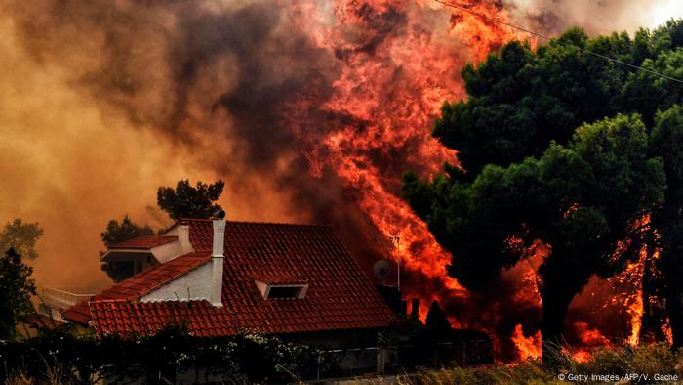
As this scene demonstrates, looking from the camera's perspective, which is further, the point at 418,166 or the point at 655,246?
the point at 418,166

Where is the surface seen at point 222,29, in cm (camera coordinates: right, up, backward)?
(-981, 1345, -5597)

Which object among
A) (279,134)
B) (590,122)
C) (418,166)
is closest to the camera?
(590,122)

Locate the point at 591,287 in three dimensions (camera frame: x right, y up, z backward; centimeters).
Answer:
(1371, -521, -3703)

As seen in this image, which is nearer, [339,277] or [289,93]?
[339,277]

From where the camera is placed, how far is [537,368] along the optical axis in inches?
658

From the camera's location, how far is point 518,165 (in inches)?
1082

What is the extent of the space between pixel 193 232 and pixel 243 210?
2229 centimetres

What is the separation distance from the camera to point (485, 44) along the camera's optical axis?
136 ft

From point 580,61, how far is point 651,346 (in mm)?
13957

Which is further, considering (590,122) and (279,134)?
(279,134)

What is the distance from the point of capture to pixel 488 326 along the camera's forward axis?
3716 centimetres

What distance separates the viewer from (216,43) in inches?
2202

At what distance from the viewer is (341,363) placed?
1032 inches

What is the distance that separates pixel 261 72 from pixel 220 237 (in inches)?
1208

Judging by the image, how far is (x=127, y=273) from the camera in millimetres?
48562

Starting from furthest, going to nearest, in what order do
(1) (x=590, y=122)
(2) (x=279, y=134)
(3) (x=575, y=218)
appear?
(2) (x=279, y=134) → (1) (x=590, y=122) → (3) (x=575, y=218)

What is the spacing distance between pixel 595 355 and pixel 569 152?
958cm

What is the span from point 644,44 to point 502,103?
258 inches

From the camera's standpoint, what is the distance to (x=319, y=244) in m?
32.5

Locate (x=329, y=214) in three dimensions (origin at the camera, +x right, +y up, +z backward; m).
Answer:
(-0.89, -1.61, -49.44)

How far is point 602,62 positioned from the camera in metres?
29.3

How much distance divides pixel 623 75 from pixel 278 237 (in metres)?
17.1
